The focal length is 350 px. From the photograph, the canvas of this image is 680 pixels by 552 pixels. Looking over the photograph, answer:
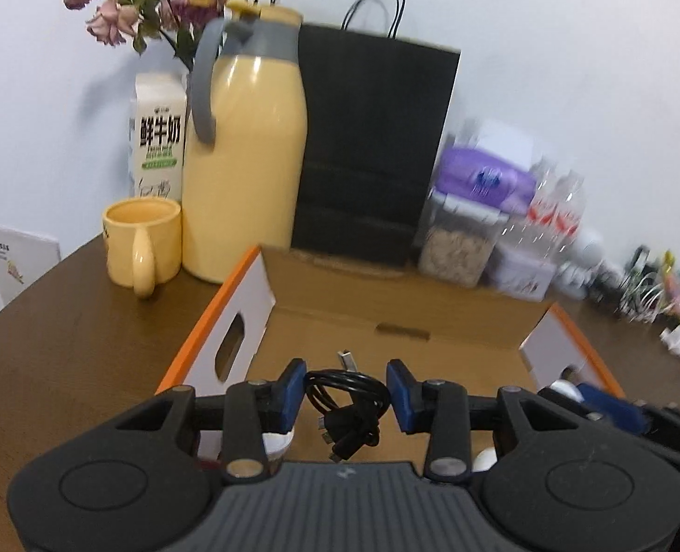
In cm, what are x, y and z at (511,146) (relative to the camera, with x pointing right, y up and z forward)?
(26.0, 19.8, 45.8)

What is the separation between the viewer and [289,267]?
1.107ft

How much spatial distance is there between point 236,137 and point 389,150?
0.22 m

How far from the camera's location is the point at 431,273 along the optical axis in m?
0.51

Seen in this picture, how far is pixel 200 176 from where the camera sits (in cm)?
33.3

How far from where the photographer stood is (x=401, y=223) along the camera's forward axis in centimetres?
49.2

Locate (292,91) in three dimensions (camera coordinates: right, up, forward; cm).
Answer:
(-5.1, 19.6, 33.1)

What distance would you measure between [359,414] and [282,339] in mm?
197

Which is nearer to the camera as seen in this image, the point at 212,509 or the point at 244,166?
the point at 212,509

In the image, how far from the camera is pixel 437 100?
406 millimetres

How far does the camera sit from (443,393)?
0.10 meters

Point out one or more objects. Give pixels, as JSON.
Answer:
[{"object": "coiled black USB cable", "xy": [350, 408]}]

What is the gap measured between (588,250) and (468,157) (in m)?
0.33

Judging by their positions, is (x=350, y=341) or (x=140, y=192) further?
(x=140, y=192)

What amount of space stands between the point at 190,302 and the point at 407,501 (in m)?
0.34

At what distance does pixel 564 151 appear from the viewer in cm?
51.8

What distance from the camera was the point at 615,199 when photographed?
0.54m

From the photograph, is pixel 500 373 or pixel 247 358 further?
pixel 500 373
